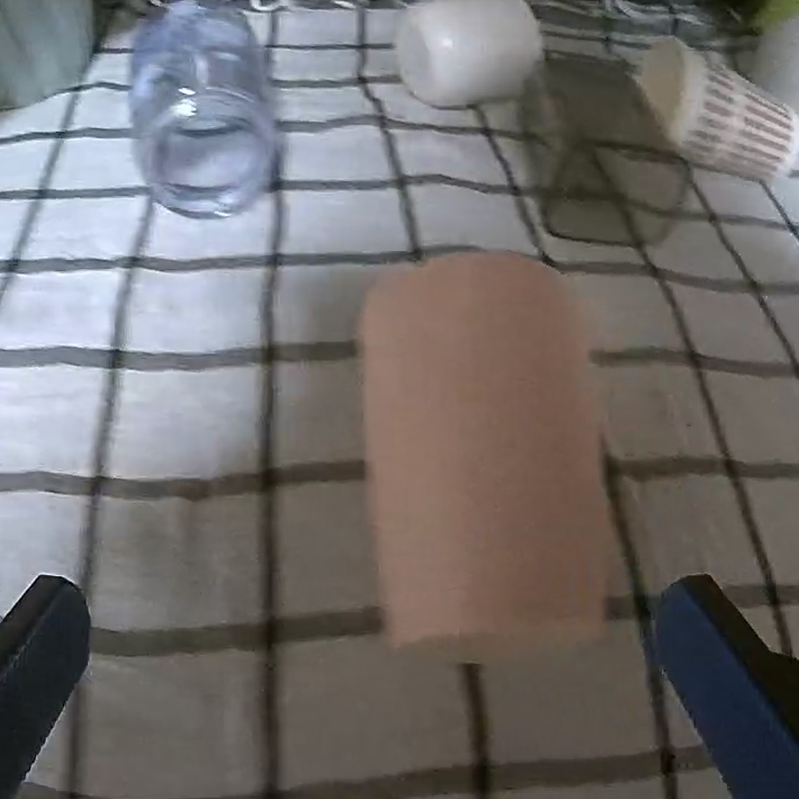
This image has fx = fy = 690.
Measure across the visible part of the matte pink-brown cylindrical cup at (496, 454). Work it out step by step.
Physical size ≈ 6.5 cm
Endpoints: (368, 468), (600, 443)
Apparent size = √((600 - 368)² + (468 - 443)²) = 233 px
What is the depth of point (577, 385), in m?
0.19
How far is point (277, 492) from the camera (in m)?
0.23
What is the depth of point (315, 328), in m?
0.27
